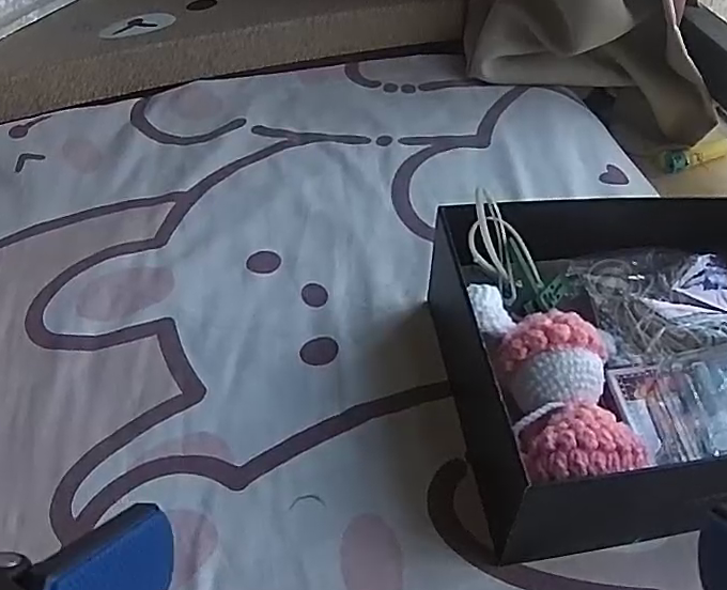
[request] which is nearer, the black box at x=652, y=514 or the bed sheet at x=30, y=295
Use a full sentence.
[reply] From the camera's viewpoint, the closer of the black box at x=652, y=514 and the bed sheet at x=30, y=295 is the black box.
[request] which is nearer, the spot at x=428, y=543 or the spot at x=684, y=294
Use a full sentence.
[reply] From the camera's viewpoint, the closer of the spot at x=428, y=543 and the spot at x=684, y=294 is the spot at x=428, y=543.
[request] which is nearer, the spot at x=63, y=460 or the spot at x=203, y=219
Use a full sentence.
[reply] From the camera's viewpoint, the closer of the spot at x=63, y=460 and the spot at x=203, y=219 is the spot at x=63, y=460.
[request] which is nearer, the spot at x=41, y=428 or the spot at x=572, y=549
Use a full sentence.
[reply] From the camera's viewpoint, the closer of the spot at x=41, y=428 and the spot at x=572, y=549 is the spot at x=572, y=549.
